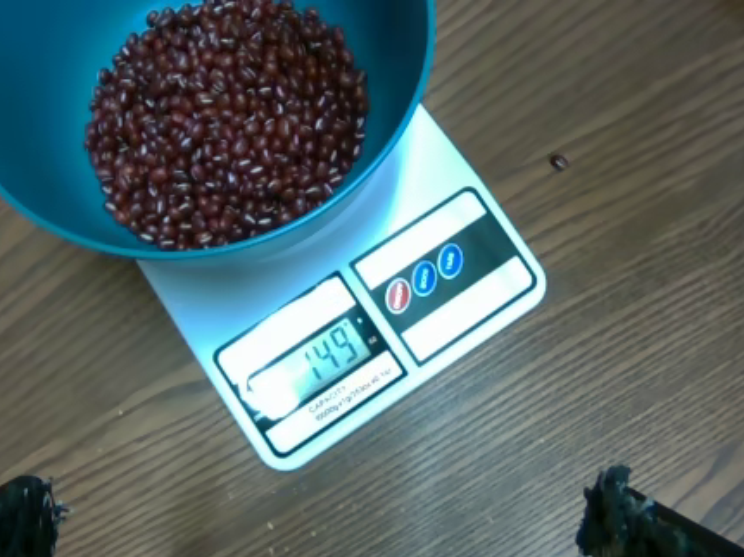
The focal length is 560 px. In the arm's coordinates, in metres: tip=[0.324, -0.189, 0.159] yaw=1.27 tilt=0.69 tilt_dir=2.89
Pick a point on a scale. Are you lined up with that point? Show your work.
Scale: pixel (323, 326)
Going straight down, the gripper lands at: (339, 469)
Offset right in the picture ≈ -0.007 m
Offset up in the picture ≈ 0.062 m
Picture right, in the arm's axes = (cos(yaw), sin(yaw)) = (cos(1.27), sin(1.27)) = (0.296, 0.955)
Picture up, in the arm's axes = (-sin(yaw), cos(yaw)) = (-0.955, 0.296)
Move = offset right × picture right + offset up × picture up = -0.007 × (0.296, 0.955) + 0.062 × (-0.955, 0.296) = (-0.061, 0.012) m
Target = tip + move = (0.324, -0.189) + (-0.061, 0.012) = (0.263, -0.177) m
Distance to move = √((-0.061)² + 0.012²) = 0.062 m
Lined up (within 0.02 m)? 0.062 ≥ 0.02, so no
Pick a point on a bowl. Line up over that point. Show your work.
Bowl: pixel (28, 49)
Going straight down, the gripper lands at: (339, 469)
Offset right in the picture ≈ -0.122 m
Offset up in the picture ≈ 0.159 m
Picture right, in the arm's axes = (cos(yaw), sin(yaw)) = (cos(1.27), sin(1.27)) = (0.296, 0.955)
Picture up, in the arm's axes = (-sin(yaw), cos(yaw)) = (-0.955, 0.296)
Move = offset right × picture right + offset up × picture up = -0.122 × (0.296, 0.955) + 0.159 × (-0.955, 0.296) = (-0.188, -0.069) m
Target = tip + move = (0.324, -0.189) + (-0.188, -0.069) = (0.136, -0.258) m
Distance to move = √((-0.188)² + (-0.069)²) = 0.200 m
Lined up before the move (within 0.02 m)? 0.200 ≥ 0.02, so no
